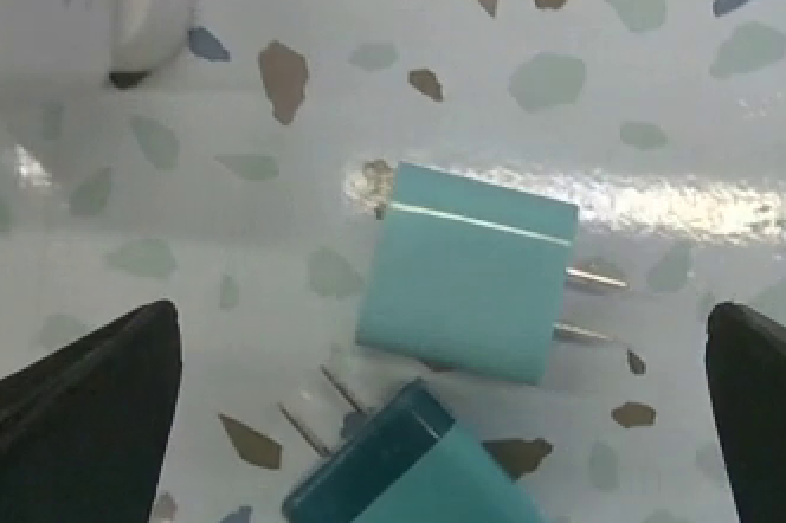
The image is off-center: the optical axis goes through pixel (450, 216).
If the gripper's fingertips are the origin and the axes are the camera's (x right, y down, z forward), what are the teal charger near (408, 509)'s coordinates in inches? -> [-0.3, 1.7, 1.9]
